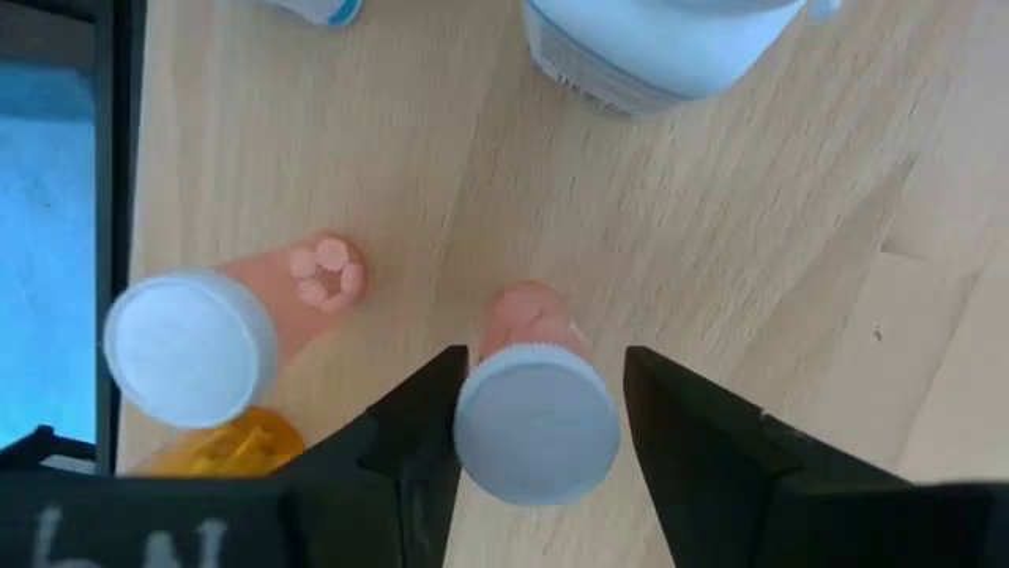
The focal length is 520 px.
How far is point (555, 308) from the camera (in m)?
0.128
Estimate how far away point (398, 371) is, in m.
0.149
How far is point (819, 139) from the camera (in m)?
0.126
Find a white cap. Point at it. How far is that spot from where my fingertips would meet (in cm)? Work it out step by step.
Where the fingertips would meet: pixel (555, 370), depth ≈ 10.9 cm
White cap: pixel (191, 336), depth ≈ 8.3 cm
Ahead = object depth − fingertip depth = 8.3 − 10.9 = -2.6 cm
Right of the fingertips ≈ -6.2 cm
Down from the fingertips ≈ -1.0 cm
Distance = √(ahead² + right² + down²) = √((-2.6)² + (-6.2)² + (-1.0)²) = 6.8 cm
